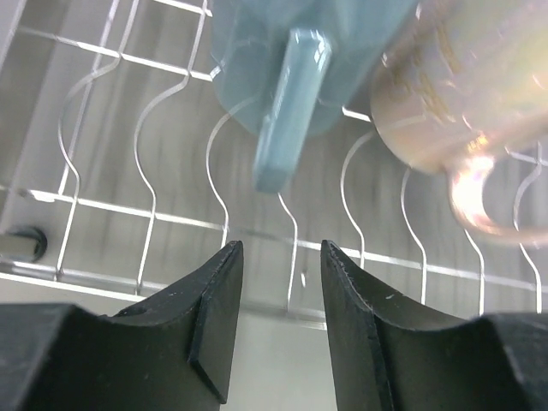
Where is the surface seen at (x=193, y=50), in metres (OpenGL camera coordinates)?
(-0.061, 0.111, -0.237)

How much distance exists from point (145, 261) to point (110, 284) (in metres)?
0.025

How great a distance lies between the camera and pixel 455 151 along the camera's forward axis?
165mm

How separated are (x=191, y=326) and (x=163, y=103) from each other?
19.5 cm

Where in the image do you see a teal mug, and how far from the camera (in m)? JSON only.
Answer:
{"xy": [288, 51], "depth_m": 0.111}

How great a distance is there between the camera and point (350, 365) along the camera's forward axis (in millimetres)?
84

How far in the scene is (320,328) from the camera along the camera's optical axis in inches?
8.87

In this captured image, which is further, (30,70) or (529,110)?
(30,70)

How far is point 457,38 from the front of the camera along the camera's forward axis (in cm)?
12.7

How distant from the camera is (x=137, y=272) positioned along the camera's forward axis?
21.1cm

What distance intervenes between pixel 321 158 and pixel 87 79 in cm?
16.9

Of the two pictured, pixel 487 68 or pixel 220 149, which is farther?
pixel 220 149

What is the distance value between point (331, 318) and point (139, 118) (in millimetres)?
186

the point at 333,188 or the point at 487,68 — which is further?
the point at 333,188

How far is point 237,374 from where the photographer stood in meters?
0.212

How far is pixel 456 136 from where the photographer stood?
0.157 m

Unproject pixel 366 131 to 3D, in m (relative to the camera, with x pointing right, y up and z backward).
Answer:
(0.066, 0.056, -0.251)

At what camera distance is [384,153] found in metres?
0.251
